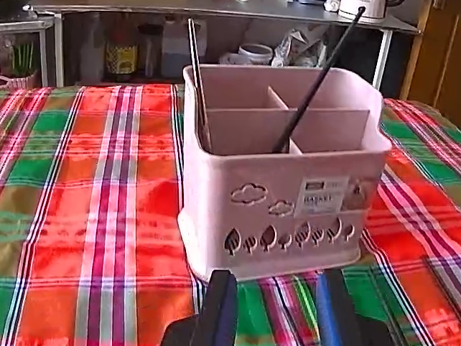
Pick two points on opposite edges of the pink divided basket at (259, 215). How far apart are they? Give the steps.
Actual size ≈ 17.2 cm
Opposite edges: (280, 274), (288, 68)
Size in pixels = sqrt((288 - 280)^2 + (274 - 68)^2) = 206 px
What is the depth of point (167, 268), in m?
0.329
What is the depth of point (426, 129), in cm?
65.8
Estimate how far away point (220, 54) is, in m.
1.627
